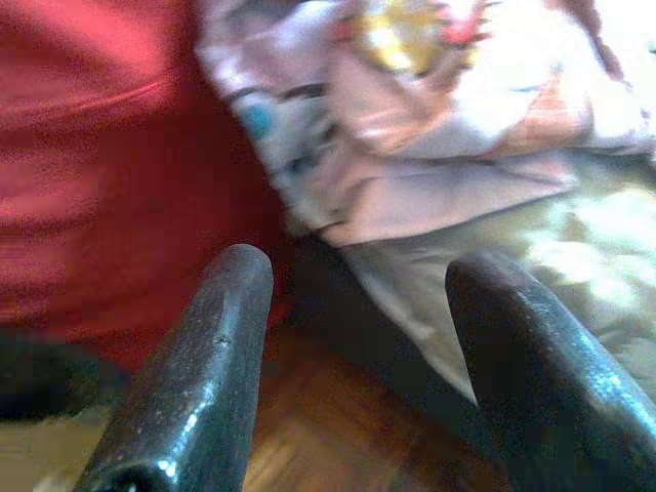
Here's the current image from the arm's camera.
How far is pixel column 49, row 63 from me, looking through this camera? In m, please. approximately 0.24 metres
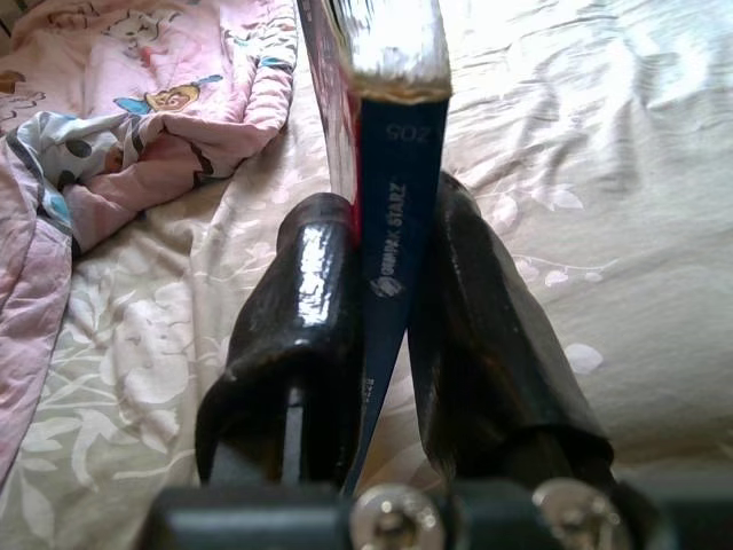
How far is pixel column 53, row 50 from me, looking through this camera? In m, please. approximately 0.87 metres
